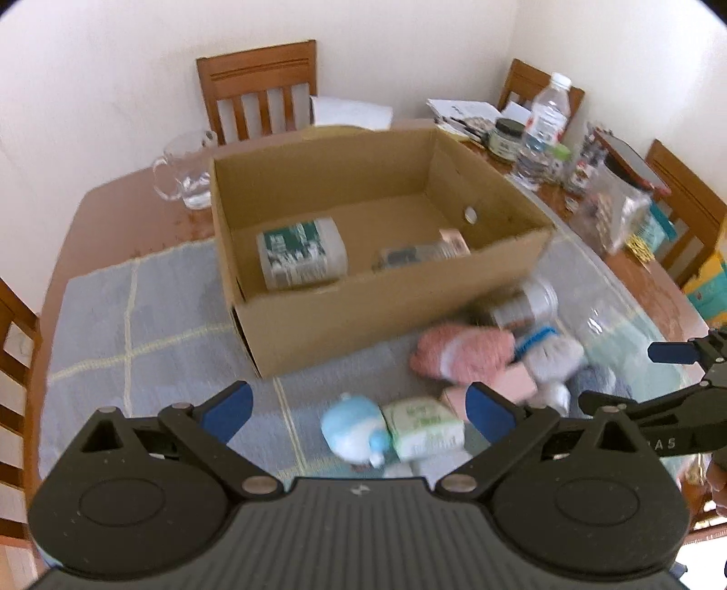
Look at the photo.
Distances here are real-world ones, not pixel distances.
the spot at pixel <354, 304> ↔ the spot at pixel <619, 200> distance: 16.6 in.
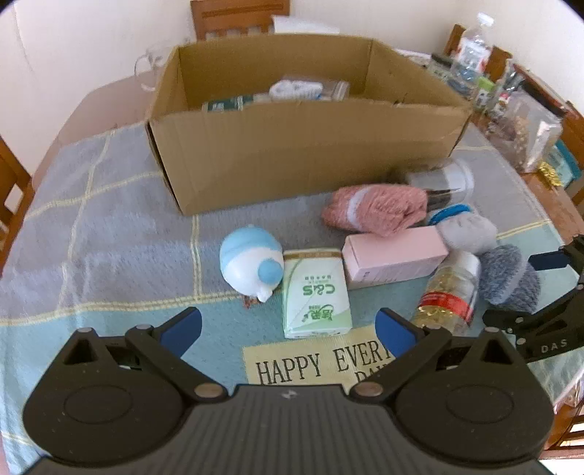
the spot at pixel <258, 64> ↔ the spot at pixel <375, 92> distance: 6.9 in.
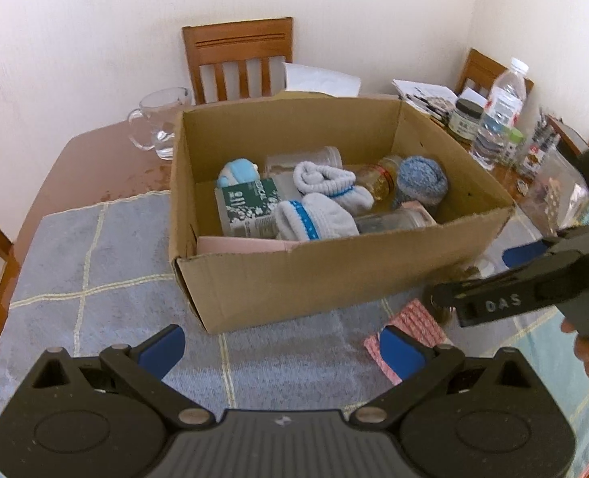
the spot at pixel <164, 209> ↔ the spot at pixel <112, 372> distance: 11.2 in.
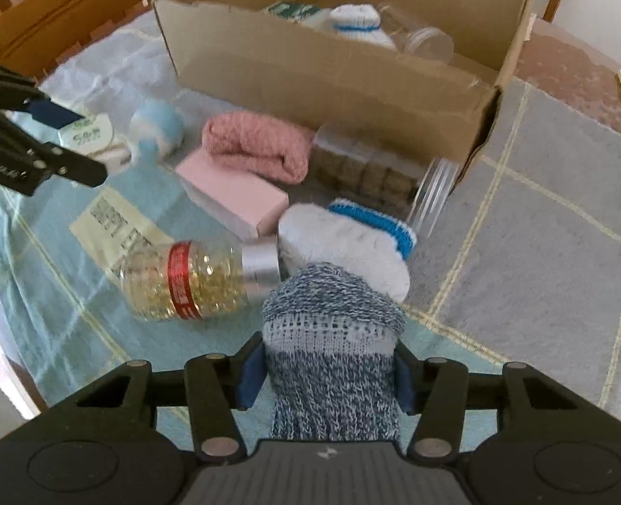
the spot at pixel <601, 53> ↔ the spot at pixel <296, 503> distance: 27.6 in.
